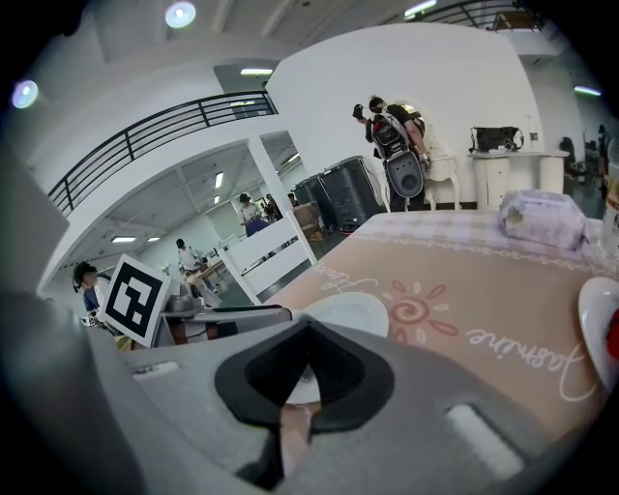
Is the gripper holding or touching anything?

The gripper doesn't clearly appear to be holding anything.

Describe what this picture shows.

A fisheye view over a grey and black gripper shows a table with a printed cloth, white plates and a tissue pack, in a large white room where several people are busy in the background.

What margin of depth does point [333, 165] have over point [341, 251], in feet? Don't use digits.

five feet

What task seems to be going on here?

It looks like someone is working at a table set with dishes, but the exact task isn't clear.

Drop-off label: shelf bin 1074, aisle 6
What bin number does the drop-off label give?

The label gives bin number 1074.

